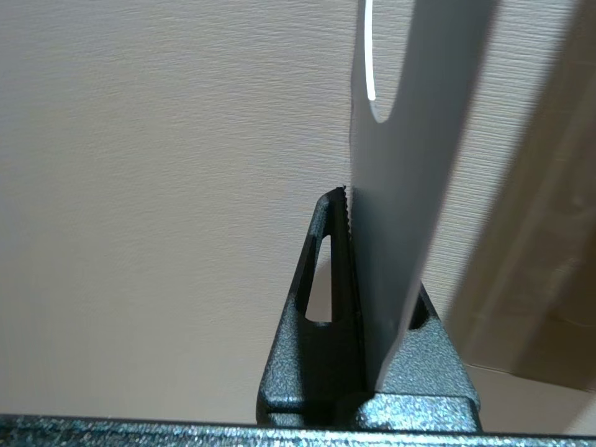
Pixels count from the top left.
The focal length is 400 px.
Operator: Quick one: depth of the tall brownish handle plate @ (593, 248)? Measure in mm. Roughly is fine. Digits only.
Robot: 122
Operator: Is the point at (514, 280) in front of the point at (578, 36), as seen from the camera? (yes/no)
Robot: No
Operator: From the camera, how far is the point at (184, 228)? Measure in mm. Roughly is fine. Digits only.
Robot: 164
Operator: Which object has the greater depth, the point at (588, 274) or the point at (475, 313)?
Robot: point at (475, 313)
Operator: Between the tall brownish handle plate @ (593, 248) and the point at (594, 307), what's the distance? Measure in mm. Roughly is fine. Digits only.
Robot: 27
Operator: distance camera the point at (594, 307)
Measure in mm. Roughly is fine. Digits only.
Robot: 136
